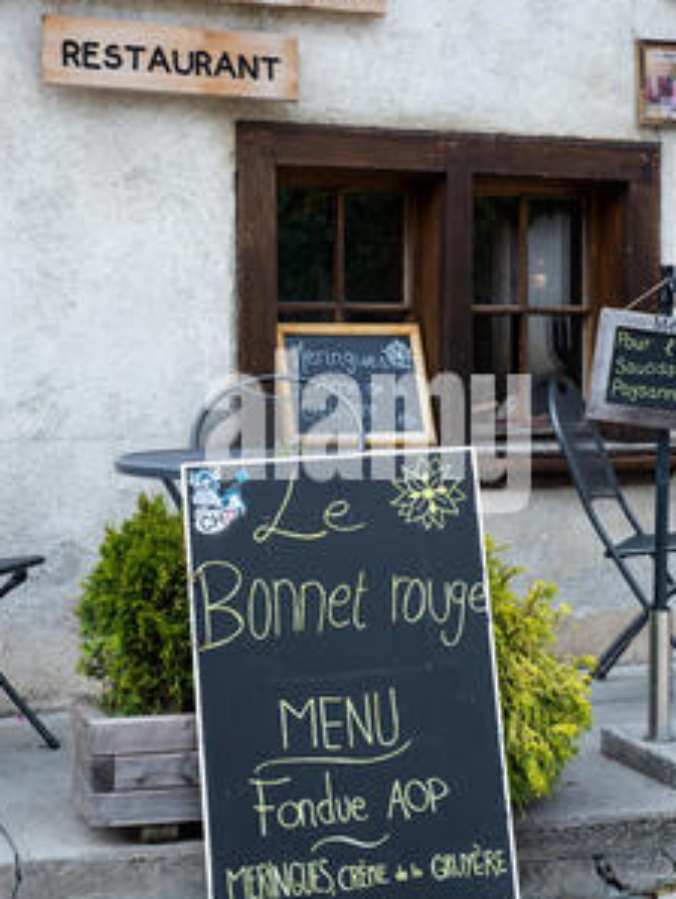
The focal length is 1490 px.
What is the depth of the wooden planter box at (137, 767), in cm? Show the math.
Edges: (72, 767), (199, 767)
True size ≈ 31.5 cm
Size in the image = 199 − 72 = 127 px
Depth = focal length × true size ÷ size in the image = 1490 × 31.5 ÷ 127 = 369.6 cm
